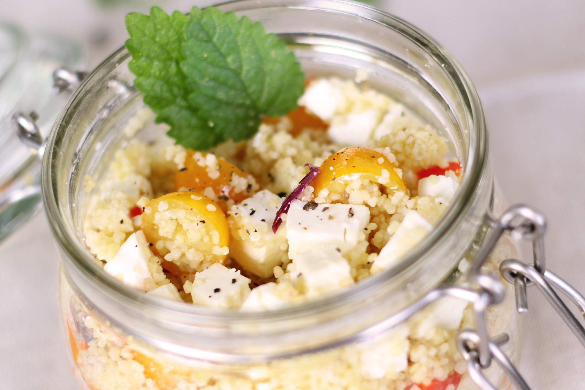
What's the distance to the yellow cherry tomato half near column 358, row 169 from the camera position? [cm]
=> 18.3 centimetres.
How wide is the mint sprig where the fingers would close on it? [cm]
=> 3.5 centimetres.
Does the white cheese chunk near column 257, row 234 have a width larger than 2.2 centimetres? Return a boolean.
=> False
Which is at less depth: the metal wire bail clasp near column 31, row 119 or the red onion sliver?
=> The red onion sliver.
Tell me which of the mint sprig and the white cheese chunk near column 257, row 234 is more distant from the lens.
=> The mint sprig.
